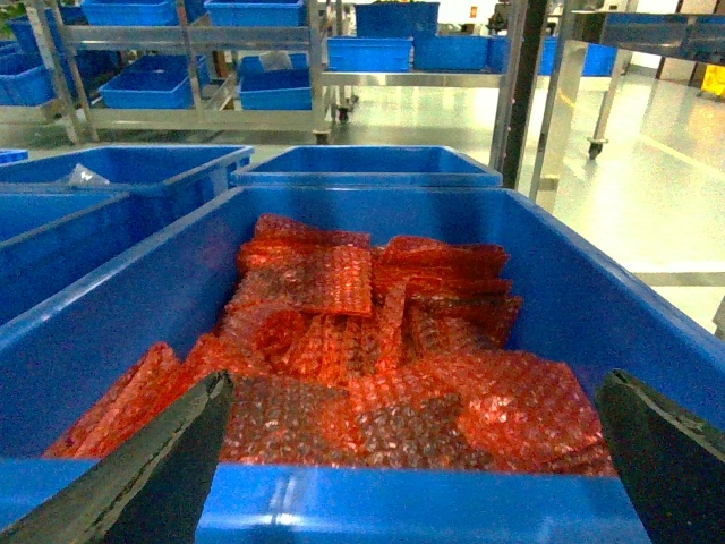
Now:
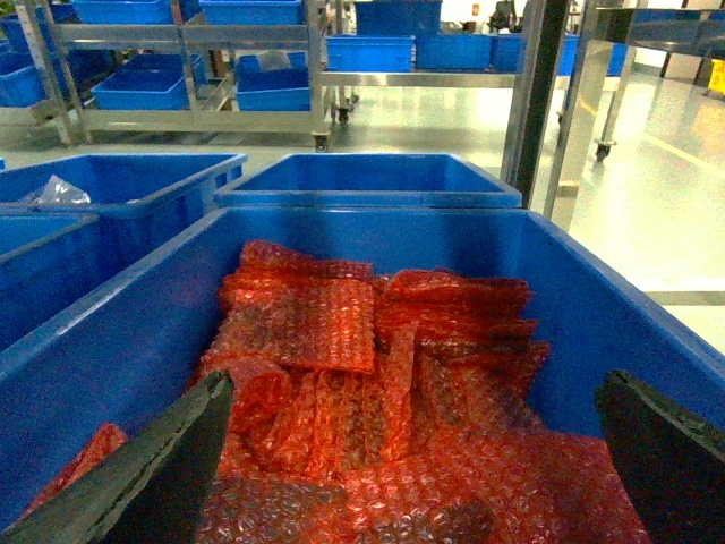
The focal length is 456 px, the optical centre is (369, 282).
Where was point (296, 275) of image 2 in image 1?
[304, 243]
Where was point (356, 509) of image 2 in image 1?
[356, 400]
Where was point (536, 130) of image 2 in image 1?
[520, 125]
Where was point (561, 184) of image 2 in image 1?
[545, 176]
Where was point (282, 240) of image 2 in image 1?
[291, 214]
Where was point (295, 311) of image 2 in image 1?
[304, 270]
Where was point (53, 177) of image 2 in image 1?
[78, 165]
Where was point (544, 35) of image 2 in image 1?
[526, 37]
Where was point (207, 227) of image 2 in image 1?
[225, 202]
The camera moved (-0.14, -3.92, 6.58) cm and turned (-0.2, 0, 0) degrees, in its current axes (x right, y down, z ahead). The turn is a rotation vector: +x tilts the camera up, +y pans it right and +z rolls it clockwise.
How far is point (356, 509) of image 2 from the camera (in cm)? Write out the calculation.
In image 1: (356, 400)
Lens distortion: small
With the camera's turn undone = (356, 400) rotated by (0.2, 0, 0) degrees = (356, 398)
Parallax in y = 398 - 509 = -111 px
Pixels from centre = 398 - 282 = 116 px
Depth = (focal length · move down - pixels from centre · move ahead) / parallax = (456 · (-3.92) - 116 · 6.58) / (-111) = (-1787.52 - 763.28) / (-111) = -2550.8 / (-111) = 23.0 cm
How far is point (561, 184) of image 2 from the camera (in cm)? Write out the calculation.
In image 1: (545, 176)
Lens distortion: small
With the camera's turn undone = (545, 176) rotated by (0.2, 0, 0) degrees = (545, 174)
Parallax in x = 545 - 561 = -16 px
Pixels from centre = 545 - 369 = 176 px
Depth = (focal length · move right - pixels from centre · move ahead) / parallax = (456 · (-0.14) - 176 · 6.58) / (-16) = (-63.84 - 1158.08) / (-16) = -1221.92 / (-16) = 76.4 cm
